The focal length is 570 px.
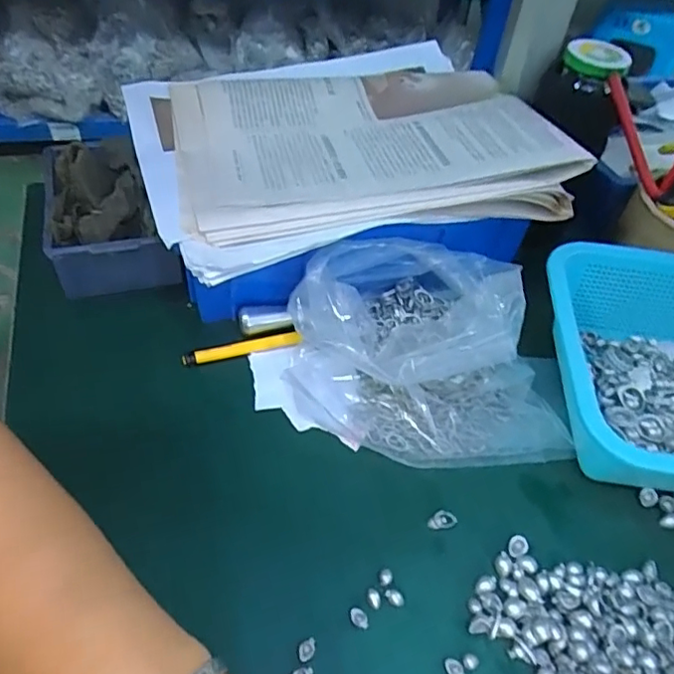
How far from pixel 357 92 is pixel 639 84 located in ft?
1.156

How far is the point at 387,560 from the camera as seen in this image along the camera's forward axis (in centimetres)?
33.0

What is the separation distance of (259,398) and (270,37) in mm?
1638

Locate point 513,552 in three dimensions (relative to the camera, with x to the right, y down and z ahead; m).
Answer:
(0.105, 0.129, 0.338)

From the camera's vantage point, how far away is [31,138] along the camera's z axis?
2.127m

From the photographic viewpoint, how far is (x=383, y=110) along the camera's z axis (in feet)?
1.516

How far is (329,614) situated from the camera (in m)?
0.308

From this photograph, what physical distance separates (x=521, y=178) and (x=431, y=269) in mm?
89

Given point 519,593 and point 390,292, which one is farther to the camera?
point 390,292

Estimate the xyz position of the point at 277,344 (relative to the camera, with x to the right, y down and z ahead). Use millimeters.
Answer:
(-45, 6, 429)

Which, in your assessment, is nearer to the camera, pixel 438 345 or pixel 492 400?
pixel 438 345

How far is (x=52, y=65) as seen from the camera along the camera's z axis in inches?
95.52

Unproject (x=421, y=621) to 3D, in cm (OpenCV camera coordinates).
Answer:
(4.7, 15.6, 30.9)

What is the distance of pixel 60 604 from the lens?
216 mm

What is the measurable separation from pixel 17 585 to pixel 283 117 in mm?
357

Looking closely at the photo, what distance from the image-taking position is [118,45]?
7.287 ft

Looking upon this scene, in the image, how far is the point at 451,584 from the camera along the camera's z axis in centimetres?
32.5

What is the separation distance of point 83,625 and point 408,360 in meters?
0.217

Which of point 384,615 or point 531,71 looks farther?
point 531,71

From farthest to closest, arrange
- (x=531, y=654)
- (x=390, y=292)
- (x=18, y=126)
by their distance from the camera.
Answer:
(x=18, y=126)
(x=390, y=292)
(x=531, y=654)

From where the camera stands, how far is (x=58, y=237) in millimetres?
429

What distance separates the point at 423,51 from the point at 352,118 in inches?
4.78

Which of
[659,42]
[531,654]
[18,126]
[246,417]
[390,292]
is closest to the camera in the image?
[531,654]
